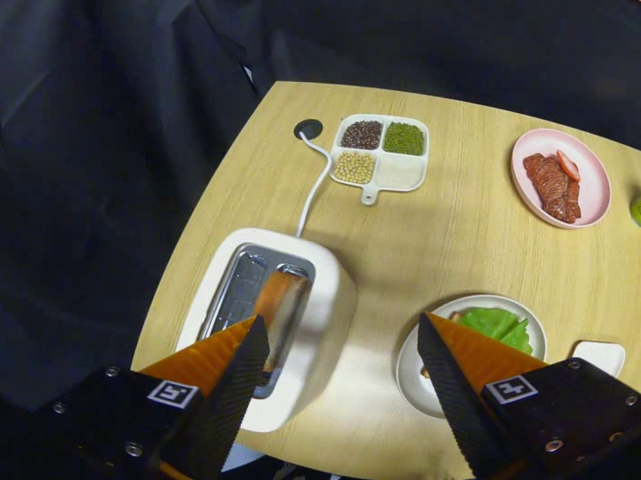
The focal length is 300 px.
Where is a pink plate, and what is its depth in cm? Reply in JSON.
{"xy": [594, 188], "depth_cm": 40.9}
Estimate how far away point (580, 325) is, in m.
0.30
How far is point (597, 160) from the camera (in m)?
0.41
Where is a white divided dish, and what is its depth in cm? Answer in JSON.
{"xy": [400, 175], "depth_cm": 47.0}
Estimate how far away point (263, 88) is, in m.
0.89
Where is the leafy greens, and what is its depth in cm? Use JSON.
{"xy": [503, 327], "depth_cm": 31.4}
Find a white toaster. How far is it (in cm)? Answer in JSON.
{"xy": [325, 316], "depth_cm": 22.8}
